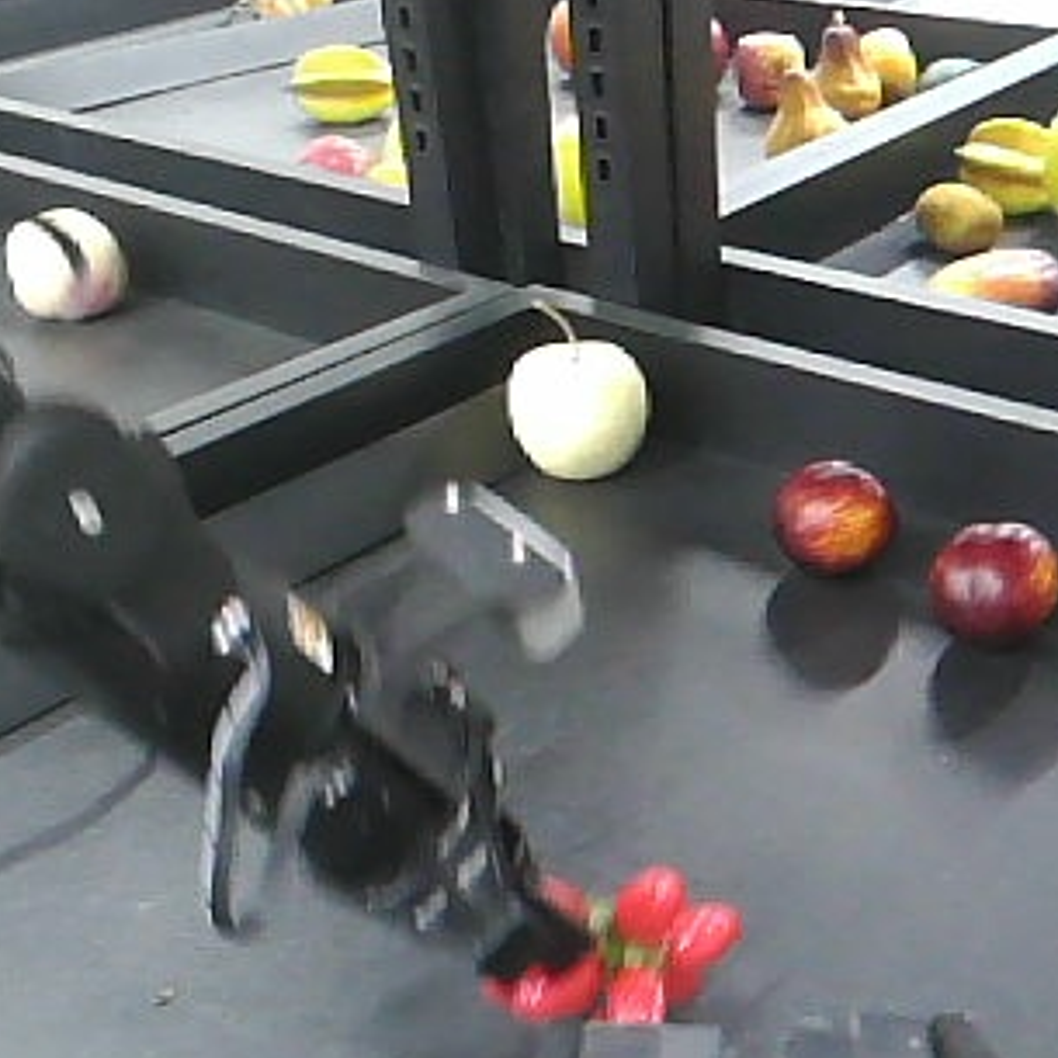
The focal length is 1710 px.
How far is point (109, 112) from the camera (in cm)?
170.9
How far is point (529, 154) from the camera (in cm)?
111.1
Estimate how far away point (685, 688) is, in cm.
81.0
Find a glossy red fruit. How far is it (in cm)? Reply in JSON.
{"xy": [1000, 574], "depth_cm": 80.2}
